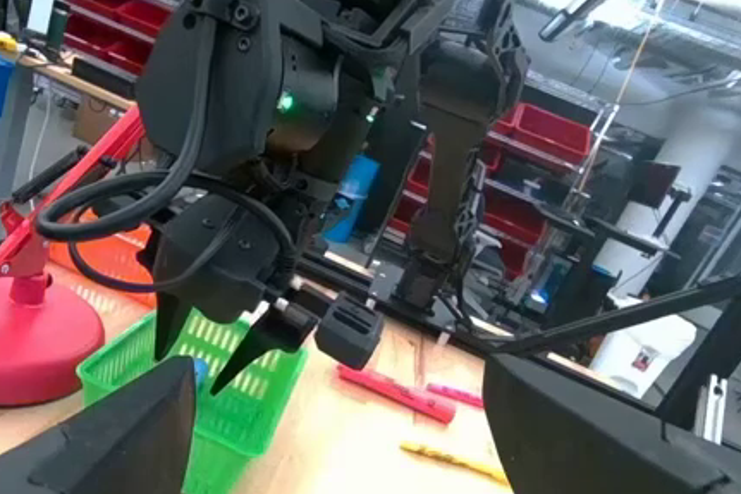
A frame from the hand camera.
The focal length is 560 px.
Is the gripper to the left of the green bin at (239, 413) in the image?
No.
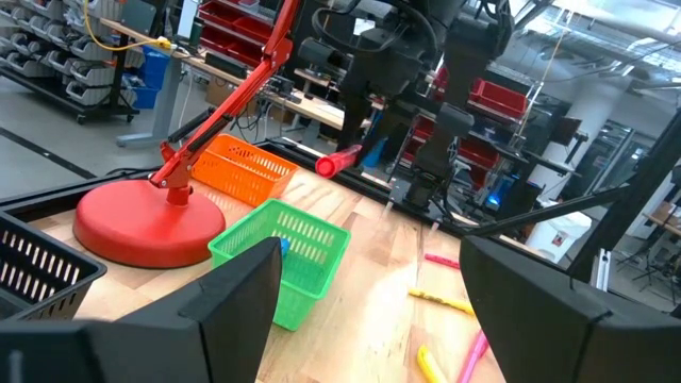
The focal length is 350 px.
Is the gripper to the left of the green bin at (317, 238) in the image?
No.
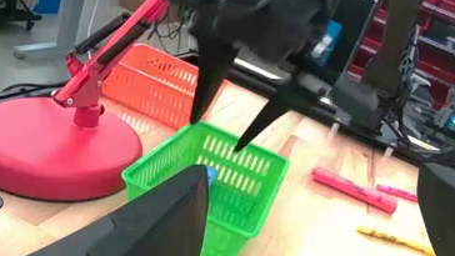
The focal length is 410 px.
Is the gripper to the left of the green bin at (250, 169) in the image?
No.
